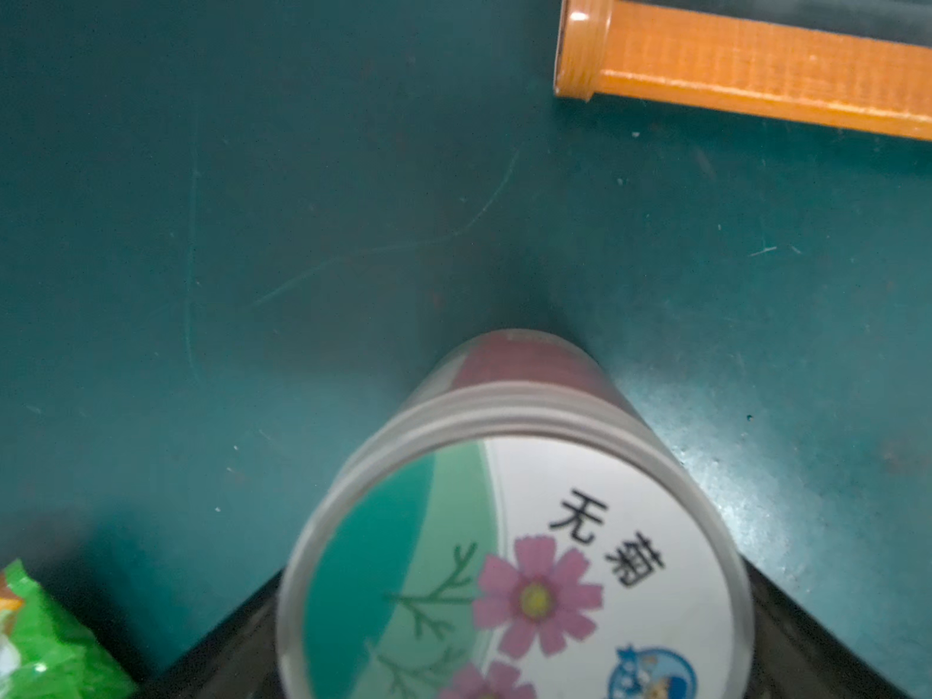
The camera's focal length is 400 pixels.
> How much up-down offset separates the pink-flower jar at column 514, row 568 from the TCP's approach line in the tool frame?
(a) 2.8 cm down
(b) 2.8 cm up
(b)
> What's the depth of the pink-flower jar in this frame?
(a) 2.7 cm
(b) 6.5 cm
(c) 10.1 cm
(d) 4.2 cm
(b)
